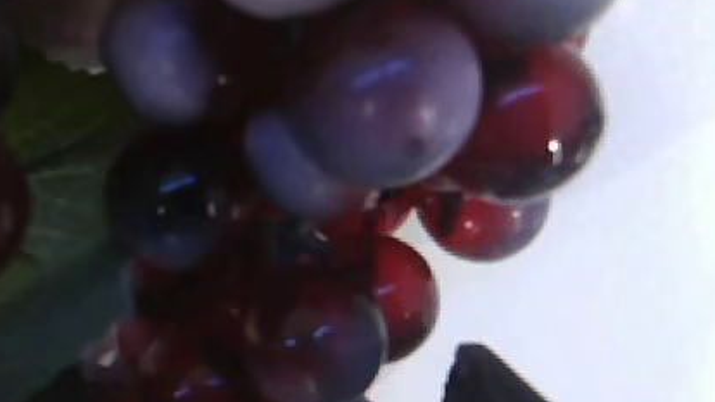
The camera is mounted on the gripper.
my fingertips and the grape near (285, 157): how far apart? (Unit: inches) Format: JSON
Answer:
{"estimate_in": 1.4}
